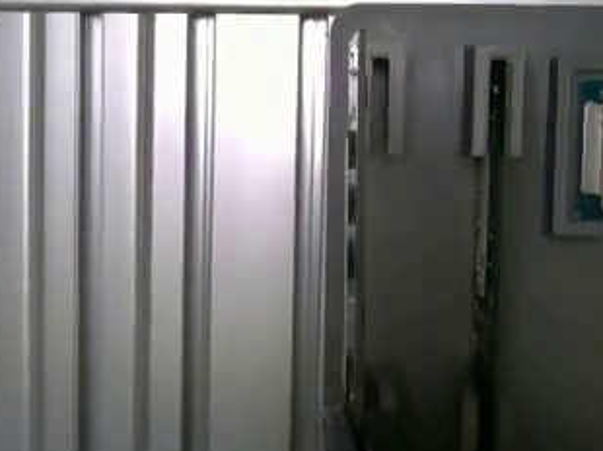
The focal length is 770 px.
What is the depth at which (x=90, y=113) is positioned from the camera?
0.274m

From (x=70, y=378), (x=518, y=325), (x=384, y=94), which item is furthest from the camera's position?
(x=70, y=378)

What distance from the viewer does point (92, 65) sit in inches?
10.69

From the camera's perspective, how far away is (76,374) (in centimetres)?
28.6

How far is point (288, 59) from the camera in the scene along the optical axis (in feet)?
0.873

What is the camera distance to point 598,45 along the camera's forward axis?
0.247 metres

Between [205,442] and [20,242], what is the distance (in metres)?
0.100

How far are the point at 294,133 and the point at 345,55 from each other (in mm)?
34

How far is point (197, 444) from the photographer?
0.290m

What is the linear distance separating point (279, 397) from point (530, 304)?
95mm

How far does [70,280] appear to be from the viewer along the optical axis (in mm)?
282

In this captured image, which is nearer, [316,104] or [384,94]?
[384,94]

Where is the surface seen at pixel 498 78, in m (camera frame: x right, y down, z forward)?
(0.061, -0.045, 0.233)

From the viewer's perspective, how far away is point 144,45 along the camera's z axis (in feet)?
0.882

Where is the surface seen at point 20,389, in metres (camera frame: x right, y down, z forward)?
(-0.104, 0.060, 0.289)

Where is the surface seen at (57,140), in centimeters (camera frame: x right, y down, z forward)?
(-8.8, -3.1, 27.4)

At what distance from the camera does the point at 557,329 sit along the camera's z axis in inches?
10.33

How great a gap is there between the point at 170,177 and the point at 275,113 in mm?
44

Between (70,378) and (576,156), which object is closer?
(576,156)

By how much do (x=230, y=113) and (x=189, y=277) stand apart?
6.2cm

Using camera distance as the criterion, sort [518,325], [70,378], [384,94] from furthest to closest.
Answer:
1. [70,378]
2. [518,325]
3. [384,94]
